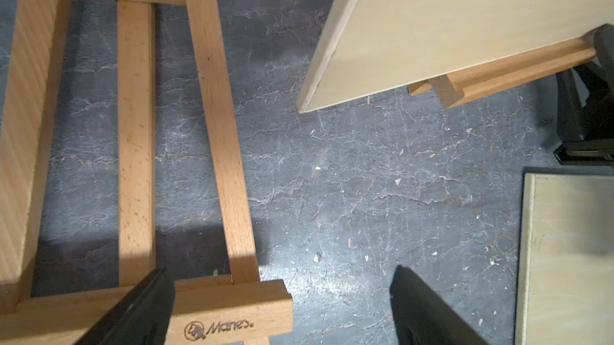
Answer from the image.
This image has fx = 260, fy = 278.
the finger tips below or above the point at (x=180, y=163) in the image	Below
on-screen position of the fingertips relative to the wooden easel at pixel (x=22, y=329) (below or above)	Above
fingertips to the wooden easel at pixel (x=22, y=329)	Left: 0.132 m; down: 0.057 m; forward: 0.016 m
